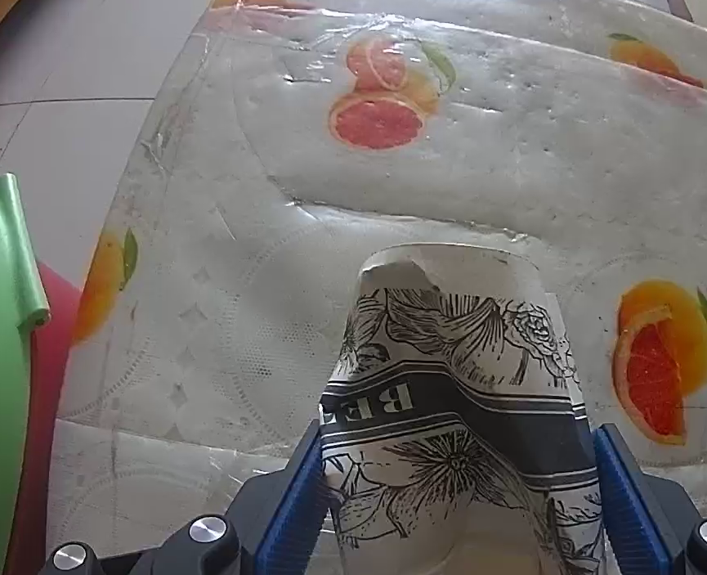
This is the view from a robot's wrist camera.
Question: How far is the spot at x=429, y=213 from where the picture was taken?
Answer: 19.8 cm

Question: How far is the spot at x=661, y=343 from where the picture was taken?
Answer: 17.5 cm

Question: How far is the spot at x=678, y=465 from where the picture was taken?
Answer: 15.5 cm

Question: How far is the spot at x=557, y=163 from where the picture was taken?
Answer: 21.0 cm

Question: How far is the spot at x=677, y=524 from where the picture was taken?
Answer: 6.8 cm

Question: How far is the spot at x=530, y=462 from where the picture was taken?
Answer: 8.4 cm

